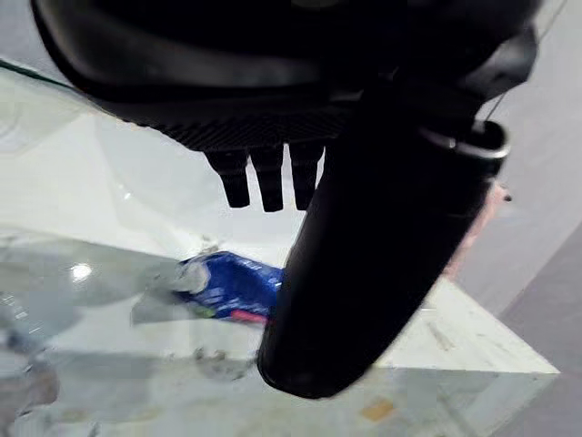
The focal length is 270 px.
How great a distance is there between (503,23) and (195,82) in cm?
4.8

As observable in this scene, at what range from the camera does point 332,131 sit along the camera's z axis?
0.211 feet

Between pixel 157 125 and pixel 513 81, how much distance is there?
0.220 ft

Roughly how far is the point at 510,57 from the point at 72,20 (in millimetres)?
67

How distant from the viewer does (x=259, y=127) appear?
0.063 meters

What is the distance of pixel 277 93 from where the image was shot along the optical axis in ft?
0.165

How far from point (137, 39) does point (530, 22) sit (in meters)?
0.059

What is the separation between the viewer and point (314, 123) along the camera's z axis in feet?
0.201

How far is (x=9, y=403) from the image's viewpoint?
11.2 centimetres

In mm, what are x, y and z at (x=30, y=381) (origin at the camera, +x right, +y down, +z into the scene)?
(-110, 61, 110)

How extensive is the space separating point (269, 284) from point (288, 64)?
0.135m

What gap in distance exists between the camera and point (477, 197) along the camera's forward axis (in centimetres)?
4.2

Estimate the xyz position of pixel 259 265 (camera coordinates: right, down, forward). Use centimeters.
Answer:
(-2.7, 2.1, 16.9)

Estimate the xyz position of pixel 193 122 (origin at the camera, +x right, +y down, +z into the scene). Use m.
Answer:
(-0.023, -0.023, 0.059)

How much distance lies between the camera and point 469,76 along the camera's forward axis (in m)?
0.043

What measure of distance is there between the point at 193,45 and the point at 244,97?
11mm

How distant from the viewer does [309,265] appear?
5.0 centimetres

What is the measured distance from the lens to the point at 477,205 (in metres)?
0.043
